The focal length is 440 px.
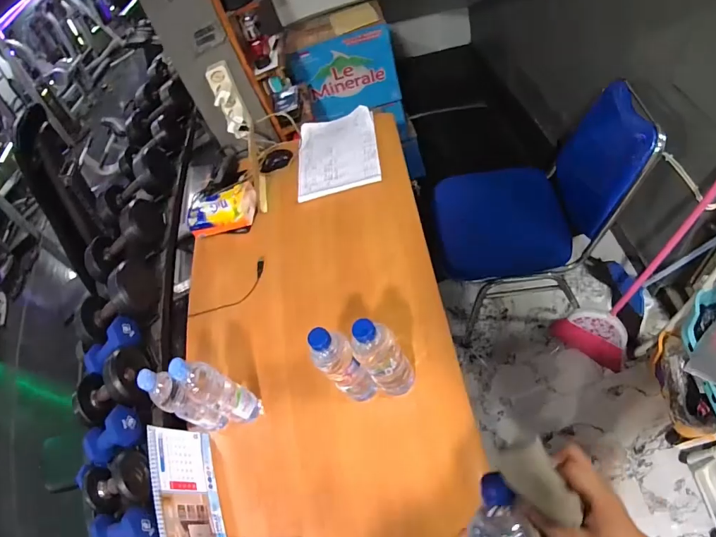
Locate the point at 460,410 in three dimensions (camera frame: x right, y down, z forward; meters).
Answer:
(0.176, 0.250, 0.724)

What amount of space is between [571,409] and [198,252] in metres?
1.35

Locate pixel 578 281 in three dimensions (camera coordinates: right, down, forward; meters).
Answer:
(0.909, 0.038, 1.647)

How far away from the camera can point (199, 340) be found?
996mm

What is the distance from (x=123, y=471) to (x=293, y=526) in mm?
374

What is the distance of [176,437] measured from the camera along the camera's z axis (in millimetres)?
794

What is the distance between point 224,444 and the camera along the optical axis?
83.2 centimetres

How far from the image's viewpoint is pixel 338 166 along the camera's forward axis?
1.17 meters

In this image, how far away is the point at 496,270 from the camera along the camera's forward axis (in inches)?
50.10

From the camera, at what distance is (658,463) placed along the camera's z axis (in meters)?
1.15

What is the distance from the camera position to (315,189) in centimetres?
113.3

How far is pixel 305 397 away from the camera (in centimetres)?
82.4

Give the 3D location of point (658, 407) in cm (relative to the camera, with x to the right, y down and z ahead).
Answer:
(108.8, 49.8, 126.2)

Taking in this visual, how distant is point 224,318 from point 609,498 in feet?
2.96

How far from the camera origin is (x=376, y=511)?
0.66 meters
